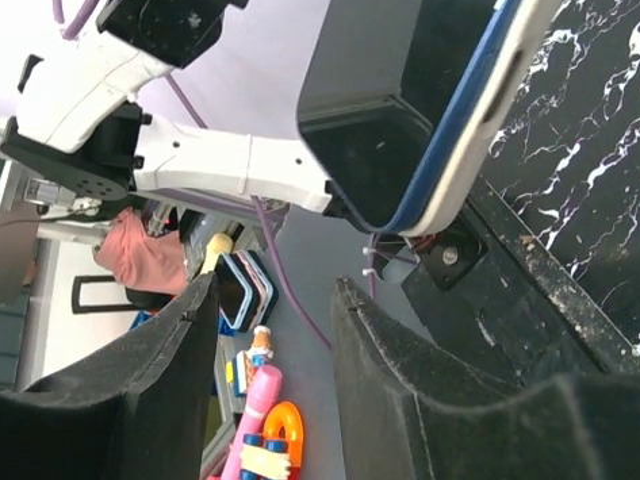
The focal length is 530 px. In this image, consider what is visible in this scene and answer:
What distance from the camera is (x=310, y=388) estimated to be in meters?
0.74

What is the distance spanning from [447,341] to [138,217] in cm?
110.0

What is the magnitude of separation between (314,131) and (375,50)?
39mm

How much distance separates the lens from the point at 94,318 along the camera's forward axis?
8.730 ft

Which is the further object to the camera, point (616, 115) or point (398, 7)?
point (616, 115)

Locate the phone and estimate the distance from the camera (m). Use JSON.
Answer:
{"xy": [441, 61], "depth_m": 0.130}

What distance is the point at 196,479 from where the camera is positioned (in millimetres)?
111

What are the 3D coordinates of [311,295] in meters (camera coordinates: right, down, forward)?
(-0.013, 0.081, 0.789)

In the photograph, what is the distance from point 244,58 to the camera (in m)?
0.76

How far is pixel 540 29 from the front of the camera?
119 millimetres

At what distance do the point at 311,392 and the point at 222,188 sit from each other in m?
0.34

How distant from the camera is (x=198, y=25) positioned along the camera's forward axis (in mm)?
284

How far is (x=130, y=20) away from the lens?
0.28m

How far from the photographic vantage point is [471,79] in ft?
0.41

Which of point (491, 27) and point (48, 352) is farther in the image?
point (48, 352)

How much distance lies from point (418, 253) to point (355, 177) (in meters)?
0.47

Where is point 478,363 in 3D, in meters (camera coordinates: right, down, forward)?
(0.150, 0.117, 0.523)
